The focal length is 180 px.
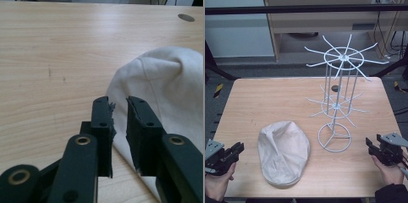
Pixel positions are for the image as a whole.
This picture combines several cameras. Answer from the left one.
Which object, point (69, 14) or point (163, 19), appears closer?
point (69, 14)

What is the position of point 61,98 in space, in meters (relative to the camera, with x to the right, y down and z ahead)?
(-0.056, -0.004, 0.254)

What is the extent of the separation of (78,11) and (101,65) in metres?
0.218

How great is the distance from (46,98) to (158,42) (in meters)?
0.279

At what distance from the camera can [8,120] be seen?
0.720ft

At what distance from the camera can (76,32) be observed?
1.252 feet

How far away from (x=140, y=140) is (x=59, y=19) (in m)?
0.404

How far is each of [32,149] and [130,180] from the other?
110mm

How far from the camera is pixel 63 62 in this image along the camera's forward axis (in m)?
0.309

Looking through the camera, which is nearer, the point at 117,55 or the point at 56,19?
the point at 117,55

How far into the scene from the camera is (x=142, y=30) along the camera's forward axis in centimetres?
42.9

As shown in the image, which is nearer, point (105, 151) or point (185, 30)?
point (105, 151)

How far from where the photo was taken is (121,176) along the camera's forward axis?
192 mm

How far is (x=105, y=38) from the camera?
0.381m

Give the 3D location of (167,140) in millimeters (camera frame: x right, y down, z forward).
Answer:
(25, 15, 70)

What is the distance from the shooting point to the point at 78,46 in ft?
1.143

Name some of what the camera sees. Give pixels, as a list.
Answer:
- cap (191, 94)

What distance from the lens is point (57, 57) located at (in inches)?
12.48
